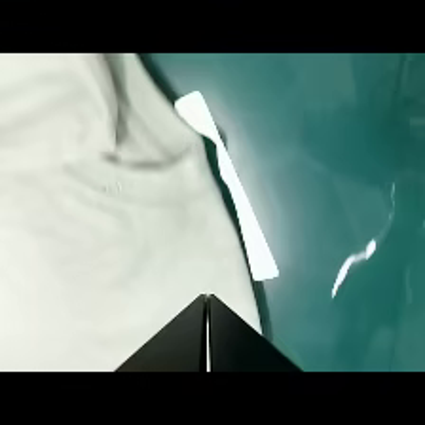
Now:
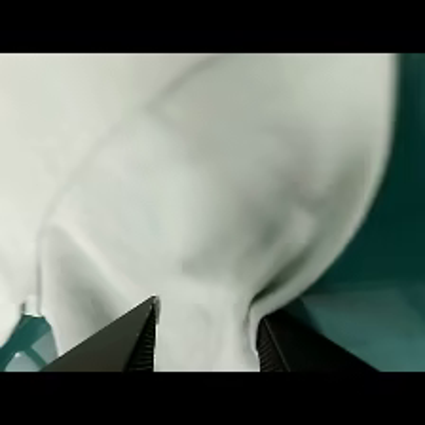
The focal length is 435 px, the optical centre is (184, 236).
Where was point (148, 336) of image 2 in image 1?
on the gripper
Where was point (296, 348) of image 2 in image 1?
on the gripper
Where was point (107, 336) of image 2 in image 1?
on the gripper
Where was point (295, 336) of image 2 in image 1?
on the gripper
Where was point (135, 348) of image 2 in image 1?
on the gripper
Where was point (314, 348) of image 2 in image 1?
on the gripper
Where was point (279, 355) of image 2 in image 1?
on the gripper
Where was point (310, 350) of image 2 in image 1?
on the gripper
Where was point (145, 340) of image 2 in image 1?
on the gripper
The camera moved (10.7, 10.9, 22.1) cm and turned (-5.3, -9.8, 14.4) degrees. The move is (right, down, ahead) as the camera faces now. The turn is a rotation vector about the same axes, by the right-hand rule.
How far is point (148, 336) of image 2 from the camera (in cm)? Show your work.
Same point in image 1: it moves with the camera, so can't triangulate
Estimated depth ≈ 17.6 cm
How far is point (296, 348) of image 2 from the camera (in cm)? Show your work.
Same point in image 1: it moves with the camera, so can't triangulate
Estimated depth ≈ 14.2 cm
